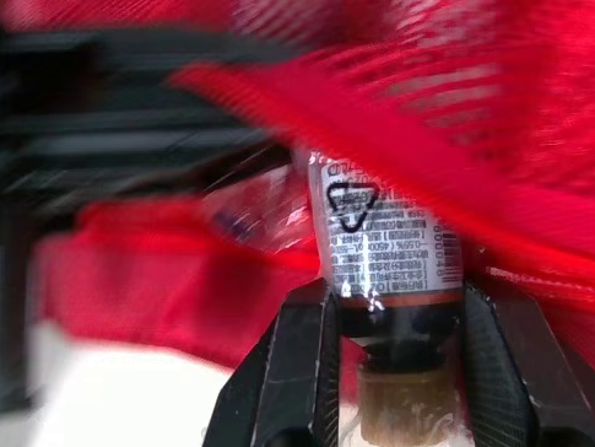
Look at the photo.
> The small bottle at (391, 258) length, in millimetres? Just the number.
49
